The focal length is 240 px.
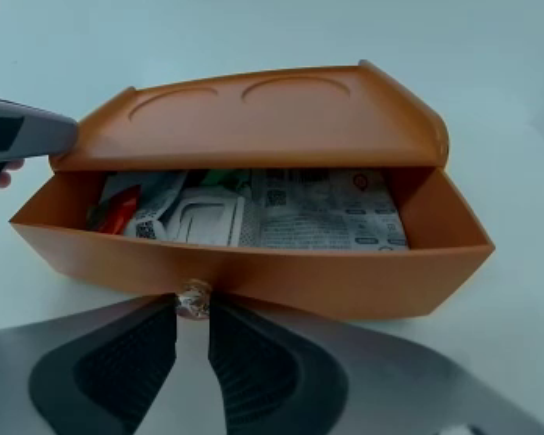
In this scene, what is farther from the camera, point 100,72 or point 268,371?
point 100,72

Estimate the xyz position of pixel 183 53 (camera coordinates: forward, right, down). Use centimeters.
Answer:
(37.8, -15.9, -32.6)

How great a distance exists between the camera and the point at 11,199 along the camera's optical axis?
17.7 centimetres

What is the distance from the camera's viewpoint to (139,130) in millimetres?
130

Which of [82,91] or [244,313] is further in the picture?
[82,91]

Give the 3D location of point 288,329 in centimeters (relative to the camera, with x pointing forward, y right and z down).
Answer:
(7.9, 0.7, 3.7)

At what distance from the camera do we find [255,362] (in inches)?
3.21

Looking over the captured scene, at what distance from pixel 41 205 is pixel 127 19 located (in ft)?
1.62

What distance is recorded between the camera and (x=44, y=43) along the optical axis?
37.4cm

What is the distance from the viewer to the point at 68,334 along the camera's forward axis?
52 mm

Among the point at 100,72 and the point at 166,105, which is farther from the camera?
the point at 100,72

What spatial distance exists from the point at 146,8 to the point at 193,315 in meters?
0.54

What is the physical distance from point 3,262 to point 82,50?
23.96 inches

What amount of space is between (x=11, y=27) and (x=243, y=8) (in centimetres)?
88.1

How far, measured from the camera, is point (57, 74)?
1.458 feet

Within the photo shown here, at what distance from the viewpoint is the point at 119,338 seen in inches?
2.41

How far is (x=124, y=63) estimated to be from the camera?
16.17 inches
